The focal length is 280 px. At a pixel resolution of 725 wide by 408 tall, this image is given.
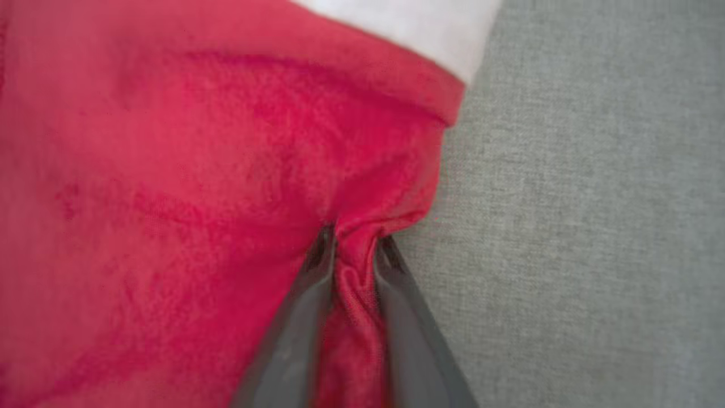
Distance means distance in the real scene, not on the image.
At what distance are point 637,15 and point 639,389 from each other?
13.0 centimetres

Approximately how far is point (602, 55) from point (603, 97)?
0.016m

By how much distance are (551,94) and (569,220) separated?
0.145 feet

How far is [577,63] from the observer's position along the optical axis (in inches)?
3.84

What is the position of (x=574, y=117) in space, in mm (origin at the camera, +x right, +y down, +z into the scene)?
(72, -29, 95)

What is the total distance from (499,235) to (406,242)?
0.103 ft

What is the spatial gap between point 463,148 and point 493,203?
0.022 metres

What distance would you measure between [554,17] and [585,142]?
0.156 ft

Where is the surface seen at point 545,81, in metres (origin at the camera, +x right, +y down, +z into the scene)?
(0.064, -0.043, 0.098)

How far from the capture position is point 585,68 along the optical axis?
0.097 meters

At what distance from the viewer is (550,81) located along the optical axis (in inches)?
3.85

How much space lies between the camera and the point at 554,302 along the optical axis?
87 mm

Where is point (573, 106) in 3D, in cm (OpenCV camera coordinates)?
(7.2, -3.3, 9.5)

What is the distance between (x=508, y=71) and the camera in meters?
0.100

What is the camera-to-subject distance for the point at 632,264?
8.5cm

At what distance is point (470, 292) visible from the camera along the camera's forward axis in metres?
0.092

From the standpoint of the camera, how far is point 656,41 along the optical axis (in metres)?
0.095

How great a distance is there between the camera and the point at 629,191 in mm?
88
